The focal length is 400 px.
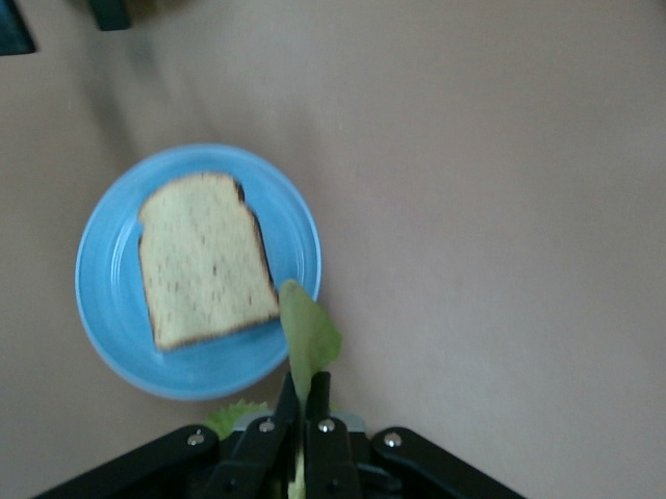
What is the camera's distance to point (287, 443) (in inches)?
4.72

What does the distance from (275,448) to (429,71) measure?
0.338m

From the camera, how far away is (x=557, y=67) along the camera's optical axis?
34.7 centimetres

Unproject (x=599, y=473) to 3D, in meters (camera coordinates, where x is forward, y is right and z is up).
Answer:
(0.298, 0.198, -0.166)

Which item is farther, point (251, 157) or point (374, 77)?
point (374, 77)

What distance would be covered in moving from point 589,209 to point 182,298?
1.098 ft

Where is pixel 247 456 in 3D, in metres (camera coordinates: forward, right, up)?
(0.102, -0.023, -0.053)

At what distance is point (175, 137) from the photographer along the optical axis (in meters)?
0.357

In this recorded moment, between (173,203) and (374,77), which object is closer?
(173,203)

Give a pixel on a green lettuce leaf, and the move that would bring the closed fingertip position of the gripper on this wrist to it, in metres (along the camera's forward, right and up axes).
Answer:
(308, 338), offset (-0.005, 0.000, 0.025)

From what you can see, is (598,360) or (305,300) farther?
(598,360)

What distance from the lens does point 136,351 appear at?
32.0cm

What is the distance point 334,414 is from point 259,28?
1.168 feet

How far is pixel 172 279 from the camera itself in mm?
314

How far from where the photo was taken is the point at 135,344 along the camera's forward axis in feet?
1.055

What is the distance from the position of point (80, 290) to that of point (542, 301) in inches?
14.47

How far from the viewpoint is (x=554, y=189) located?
13.04 inches

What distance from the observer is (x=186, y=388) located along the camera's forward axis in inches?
11.99
